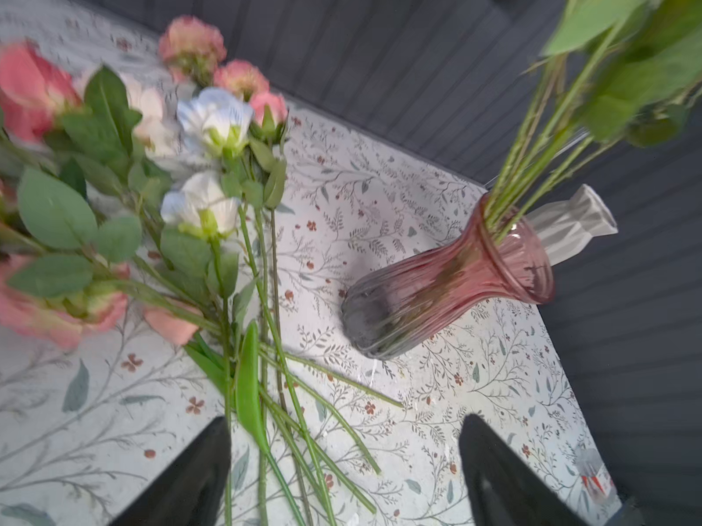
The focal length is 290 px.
> What's the depth of the surface at <650, 448> in this frame? No need to be exact.
The surface at <650, 448> sits about 59 centimetres away.
> What's the depth of the surface at <95, 481> in this frame? No need to be exact.
The surface at <95, 481> sits about 21 centimetres away.
> What's the depth of the surface at <425, 63> in this frame? No need to be exact.
The surface at <425, 63> sits about 55 centimetres away.
> What's the depth of the surface at <618, 197> in this frame? No need to be exact.
The surface at <618, 197> sits about 67 centimetres away.
> What's the depth of the surface at <495, 294> in this frame? No need to be exact.
The surface at <495, 294> sits about 25 centimetres away.
> What's the depth of the surface at <377, 149> in this frame? No need to be exact.
The surface at <377, 149> sits about 61 centimetres away.
> Tell me the distance between the camera and the surface at <390, 260>. No need to be exact.
Close to 49 centimetres.
